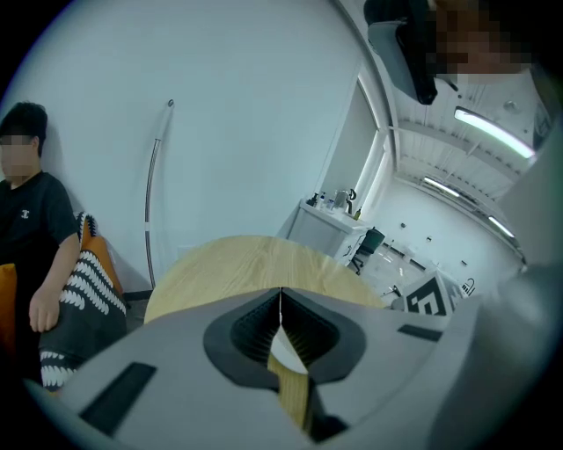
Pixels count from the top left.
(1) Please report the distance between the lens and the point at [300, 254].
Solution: 48.3 cm
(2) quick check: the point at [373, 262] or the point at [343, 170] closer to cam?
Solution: the point at [343, 170]
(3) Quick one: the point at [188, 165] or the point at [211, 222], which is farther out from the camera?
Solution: the point at [211, 222]
